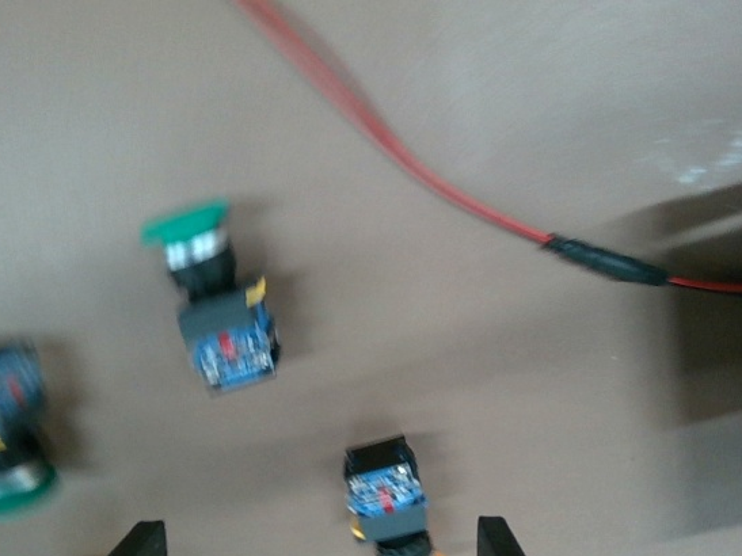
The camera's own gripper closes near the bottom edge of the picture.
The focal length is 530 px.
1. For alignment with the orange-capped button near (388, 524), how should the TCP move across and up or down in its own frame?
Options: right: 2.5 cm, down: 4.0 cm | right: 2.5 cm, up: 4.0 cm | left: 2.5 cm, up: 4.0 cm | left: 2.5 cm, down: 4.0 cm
right: 2.5 cm, down: 4.0 cm
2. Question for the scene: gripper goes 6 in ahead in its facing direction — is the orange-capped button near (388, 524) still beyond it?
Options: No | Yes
No
